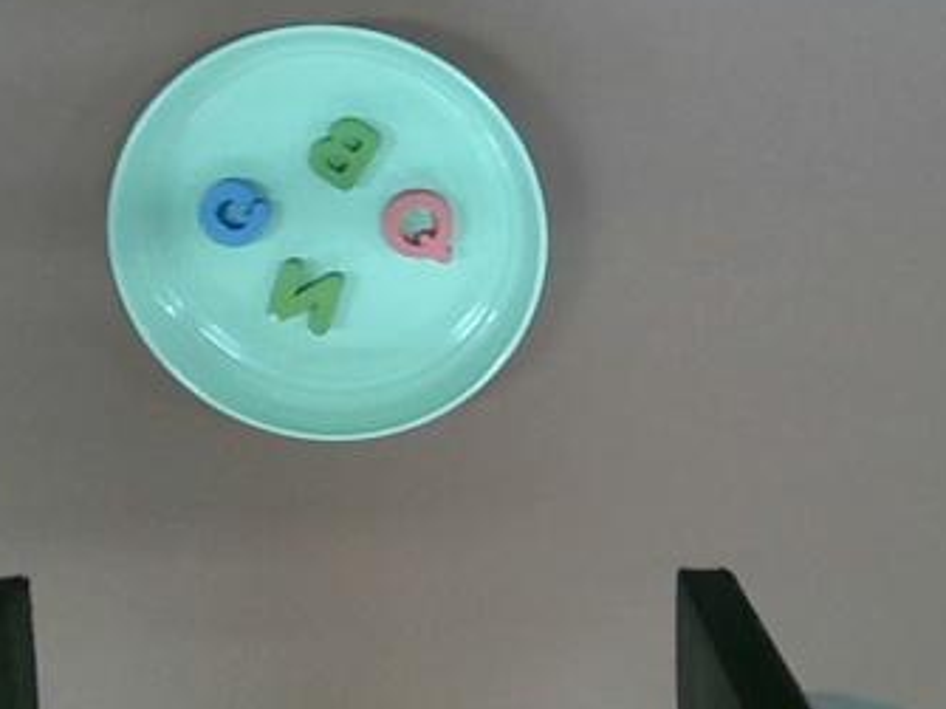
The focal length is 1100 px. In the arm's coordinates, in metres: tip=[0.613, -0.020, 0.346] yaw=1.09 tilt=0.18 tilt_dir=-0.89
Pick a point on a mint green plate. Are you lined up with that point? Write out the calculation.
Mint green plate: at (424, 331)
Spot straight below the gripper: (449, 114)
Error right in the image ≈ -0.012 m
Error up in the image ≈ -0.106 m
Image right, in the arm's axes = (cos(yaw), sin(yaw)) = (cos(1.09), sin(1.09)) = (0.462, 0.887)
Image up, in the arm's axes = (-sin(yaw), cos(yaw)) = (-0.887, 0.462)
Move = error right · image right + error up · image up = -0.012 · (0.462, 0.887) + (-0.106) · (-0.887, 0.462) = (0.088, -0.060) m
Goal = tip + move = (0.613, -0.020) + (0.088, -0.060) = (0.701, -0.080) m
Distance to move = √(0.088² + (-0.060)²) = 0.107 m
Lined up (within 0.02 m)? 0.107 ≥ 0.02, so no
